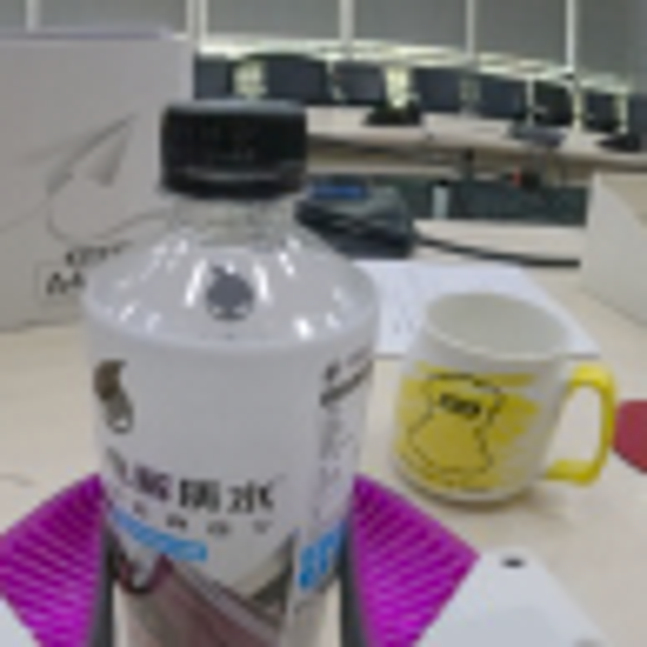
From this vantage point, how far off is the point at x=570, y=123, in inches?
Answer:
around 216 inches
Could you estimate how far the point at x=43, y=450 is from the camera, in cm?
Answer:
around 29 centimetres
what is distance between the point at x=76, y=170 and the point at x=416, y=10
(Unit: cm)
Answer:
around 546 centimetres
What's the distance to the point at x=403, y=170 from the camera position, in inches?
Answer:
around 70 inches
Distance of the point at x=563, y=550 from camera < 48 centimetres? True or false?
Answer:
true
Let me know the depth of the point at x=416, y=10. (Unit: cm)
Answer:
around 492 centimetres
